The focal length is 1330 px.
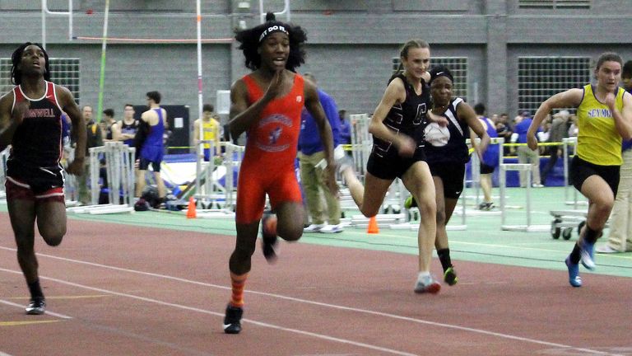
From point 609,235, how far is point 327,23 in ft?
86.8

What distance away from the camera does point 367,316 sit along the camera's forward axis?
31.8ft

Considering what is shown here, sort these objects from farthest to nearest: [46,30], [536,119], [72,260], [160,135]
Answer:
[46,30], [160,135], [72,260], [536,119]

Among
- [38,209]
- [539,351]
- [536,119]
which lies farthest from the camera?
[536,119]

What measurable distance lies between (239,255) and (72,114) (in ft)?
6.43

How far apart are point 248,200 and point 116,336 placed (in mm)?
1234

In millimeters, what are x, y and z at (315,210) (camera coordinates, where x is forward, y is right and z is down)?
(18516, -6, 454)

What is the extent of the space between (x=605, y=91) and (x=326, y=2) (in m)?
29.9

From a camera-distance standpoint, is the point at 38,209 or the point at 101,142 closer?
the point at 38,209

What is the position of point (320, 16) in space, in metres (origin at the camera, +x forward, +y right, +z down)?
(41.09, 0.14, -4.99)

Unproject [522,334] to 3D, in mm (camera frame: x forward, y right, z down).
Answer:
(8641, 1344, 1022)

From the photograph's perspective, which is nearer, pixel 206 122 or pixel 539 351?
pixel 539 351

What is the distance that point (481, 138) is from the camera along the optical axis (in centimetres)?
1207

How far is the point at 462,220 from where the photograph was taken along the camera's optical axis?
20891 millimetres

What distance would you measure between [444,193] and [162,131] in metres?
13.8

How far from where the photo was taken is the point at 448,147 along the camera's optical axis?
1209 cm

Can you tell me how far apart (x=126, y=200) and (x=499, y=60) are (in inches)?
821

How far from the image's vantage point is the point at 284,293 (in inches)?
444

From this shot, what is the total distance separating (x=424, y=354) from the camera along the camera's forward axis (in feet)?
25.7

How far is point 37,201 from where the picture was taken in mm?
9852

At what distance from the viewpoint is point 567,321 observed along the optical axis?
9.30 m

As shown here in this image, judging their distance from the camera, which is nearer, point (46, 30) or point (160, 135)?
point (160, 135)

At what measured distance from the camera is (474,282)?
12.2m
